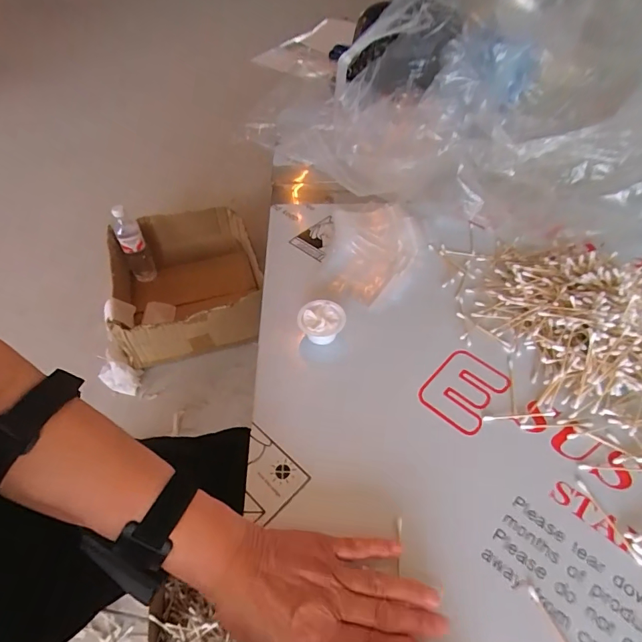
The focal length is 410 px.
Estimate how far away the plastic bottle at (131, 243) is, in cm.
112.5
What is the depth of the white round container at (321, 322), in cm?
48.6
